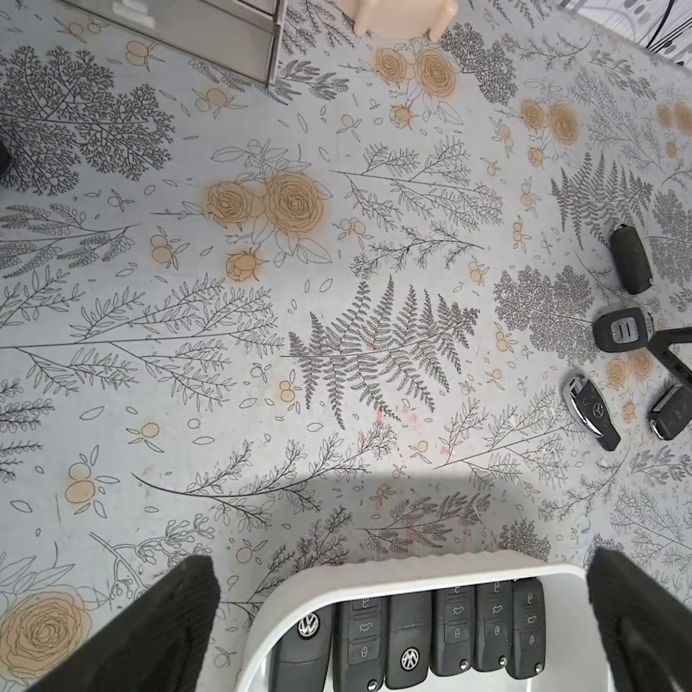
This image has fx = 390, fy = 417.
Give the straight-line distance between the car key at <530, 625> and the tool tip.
27.0 centimetres away.

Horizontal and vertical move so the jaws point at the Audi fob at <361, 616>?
Go 2.2 centimetres to the left and 16.5 centimetres down.

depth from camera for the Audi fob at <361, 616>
Around 24.6 centimetres.

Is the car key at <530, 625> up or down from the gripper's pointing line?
In the gripper frame, pointing straight at the car key at <530, 625> requires the gripper to move down.

